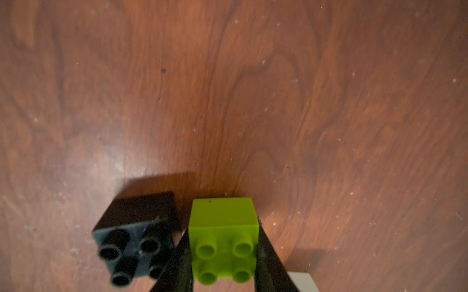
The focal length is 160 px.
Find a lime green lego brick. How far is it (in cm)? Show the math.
Position in the image: (223, 225)
Edges: (190, 242), (257, 239)
Apparent span = sqrt((257 - 190)^2 + (242 - 239)^2) = 67 px
Actual span ≈ 3.1 cm
Depth = focal length * actual span / apparent span = 160 * 3.1 / 67 = 7.4 cm
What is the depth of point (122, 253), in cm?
6.9
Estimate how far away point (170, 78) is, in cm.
7.0
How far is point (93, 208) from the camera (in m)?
0.085
